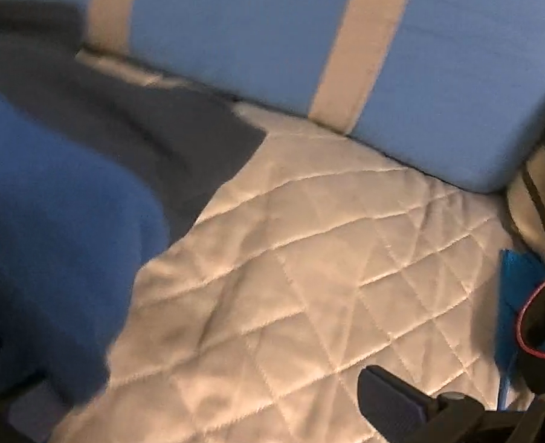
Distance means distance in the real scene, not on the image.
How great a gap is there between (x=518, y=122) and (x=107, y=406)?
37.5 centimetres

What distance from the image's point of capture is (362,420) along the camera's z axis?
0.25 meters

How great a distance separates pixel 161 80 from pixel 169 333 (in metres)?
0.25

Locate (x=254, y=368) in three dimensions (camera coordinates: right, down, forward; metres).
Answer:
(-0.009, 0.084, 0.250)

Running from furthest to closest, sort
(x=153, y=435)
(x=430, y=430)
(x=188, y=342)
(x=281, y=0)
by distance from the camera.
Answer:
1. (x=281, y=0)
2. (x=188, y=342)
3. (x=153, y=435)
4. (x=430, y=430)

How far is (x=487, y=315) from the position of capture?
0.32 metres

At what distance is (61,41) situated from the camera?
342 mm

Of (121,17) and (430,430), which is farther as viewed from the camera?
(121,17)

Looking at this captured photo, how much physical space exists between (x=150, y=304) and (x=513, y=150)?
328mm

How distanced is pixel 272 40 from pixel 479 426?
33.4 cm

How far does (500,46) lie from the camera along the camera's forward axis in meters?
0.31

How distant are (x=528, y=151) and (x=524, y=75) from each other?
0.08m

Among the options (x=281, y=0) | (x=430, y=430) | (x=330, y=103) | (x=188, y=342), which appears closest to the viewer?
(x=430, y=430)

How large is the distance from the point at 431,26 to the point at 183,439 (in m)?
0.34

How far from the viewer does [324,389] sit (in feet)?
0.83

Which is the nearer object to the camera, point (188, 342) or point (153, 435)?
point (153, 435)

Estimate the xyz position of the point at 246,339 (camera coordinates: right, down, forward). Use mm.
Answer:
(-15, 70, 259)

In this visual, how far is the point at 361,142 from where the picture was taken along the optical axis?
397 millimetres

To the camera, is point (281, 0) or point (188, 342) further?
point (281, 0)

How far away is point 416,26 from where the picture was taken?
319 millimetres

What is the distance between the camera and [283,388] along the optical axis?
9.70 inches

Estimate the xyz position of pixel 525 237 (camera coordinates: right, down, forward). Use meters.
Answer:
(0.225, 0.010, 0.355)

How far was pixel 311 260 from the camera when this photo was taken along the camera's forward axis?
30.2 centimetres
